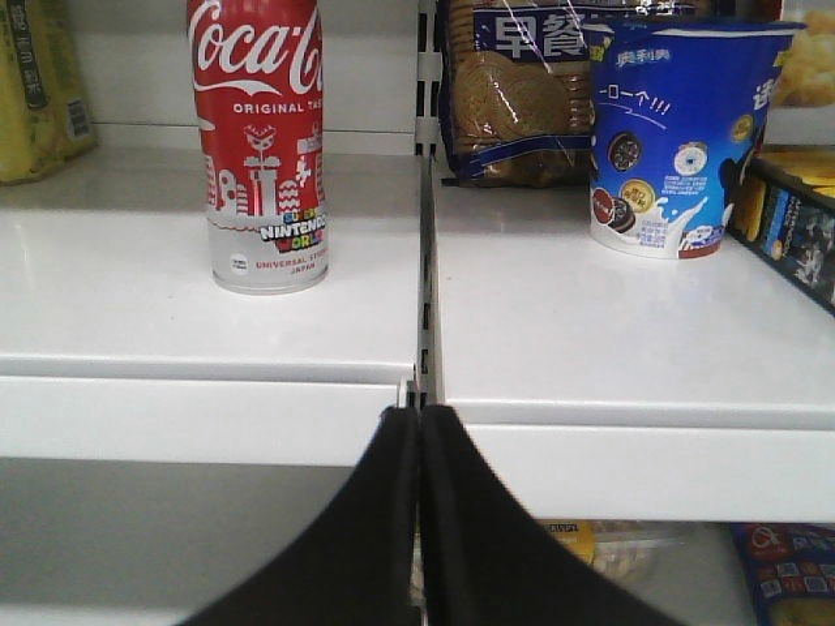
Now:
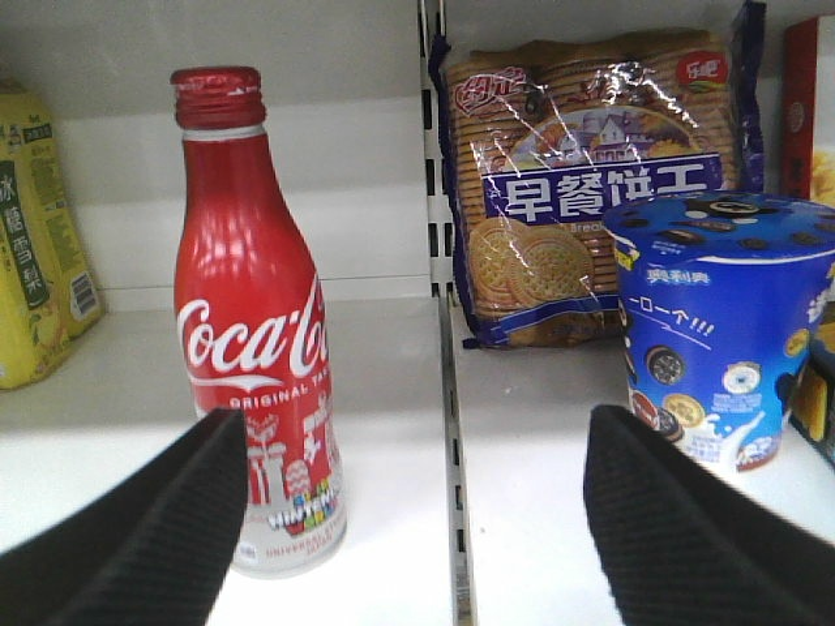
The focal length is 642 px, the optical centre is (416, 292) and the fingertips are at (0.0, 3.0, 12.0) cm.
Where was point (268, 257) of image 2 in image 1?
out of view
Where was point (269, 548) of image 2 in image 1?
[259, 260]
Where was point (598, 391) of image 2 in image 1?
[563, 214]
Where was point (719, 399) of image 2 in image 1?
[669, 181]
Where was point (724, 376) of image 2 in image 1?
[675, 157]
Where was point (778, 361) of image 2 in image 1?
[724, 144]
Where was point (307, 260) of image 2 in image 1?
out of view
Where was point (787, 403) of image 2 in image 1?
[729, 196]
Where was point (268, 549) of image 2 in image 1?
[257, 261]
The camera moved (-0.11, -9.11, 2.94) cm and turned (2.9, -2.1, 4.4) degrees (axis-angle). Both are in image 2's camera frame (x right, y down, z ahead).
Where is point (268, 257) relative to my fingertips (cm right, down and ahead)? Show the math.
Same point in image 1: out of view, so can't triangulate
Depth by eye ≈ 21.5 cm
Right of the camera = (x − centre x) × depth / focal length = (268 − 416) × 21.5 / 642 = -5.0 cm
Down from the camera = (y − centre y) × depth / focal length = (257 − 292) × 21.5 / 642 = -1.2 cm
From the fingertips = (right, down, depth) − fingertips = (-5.0, -1.2, 21.5) − (0.0, 3.0, 12.0) = (-5.0, -4.2, 9.5) cm
Between the fingers? no
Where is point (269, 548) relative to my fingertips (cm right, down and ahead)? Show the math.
Same point in image 1: (259, 260)
Lens distortion: small
With the camera's turn undone = (259, 260) rotated by (-2.9, 2.1, -4.4) degrees = (283, 304)
Shift in y = 304 − 548 = -244 px
Pixels from centre = 304 − 292 = 12 px
Depth = (focal length × move down − pixels from centre × move ahead) / shift = (642 × (-9.11) − 12 × 2.94) / (-244) = (-5848.62 − 35.28) / (-244) = -5883.9 / (-244) = 24.1 cm
Right of the camera = (x − centre x) × depth / focal length = (269 − 416) × 24.1 / 642 = -5.5 cm
Down from the camera = (y − centre y) × depth / focal length = (548 − 292) × 24.1 / 642 = 9.6 cm
From the fingertips = (right, down, depth) − fingertips = (-5.5, 9.6, 24.1) − (0.0, 3.0, 12.0) = (-5.5, 6.6, 12.1) cm
Between the fingers? no
